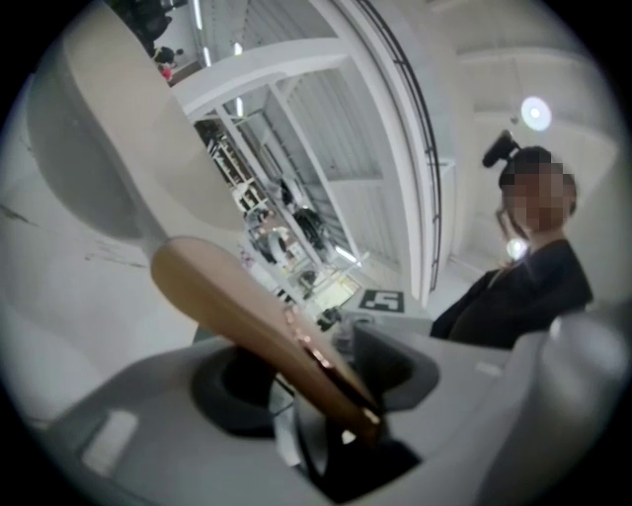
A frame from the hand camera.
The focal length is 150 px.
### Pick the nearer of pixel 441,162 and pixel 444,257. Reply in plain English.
Pixel 441,162 and pixel 444,257 differ in depth, and the closer of them is pixel 441,162.

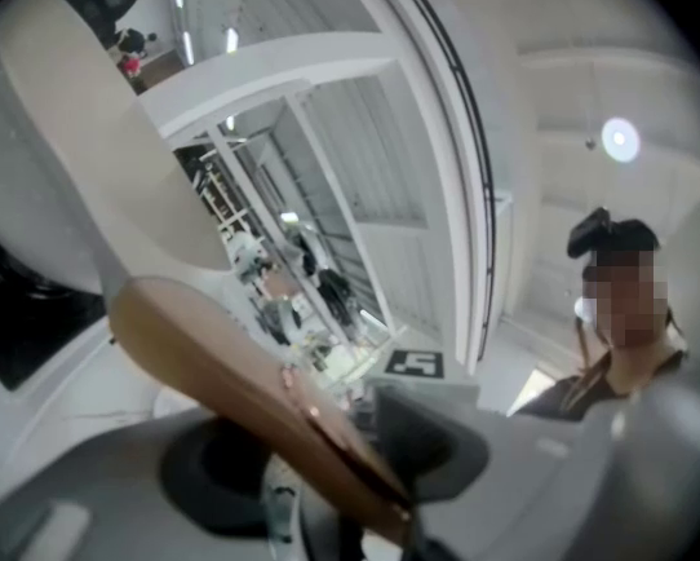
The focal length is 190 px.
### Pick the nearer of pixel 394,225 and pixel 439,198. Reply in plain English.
Pixel 394,225 and pixel 439,198 differ in depth, and the closer of them is pixel 439,198.

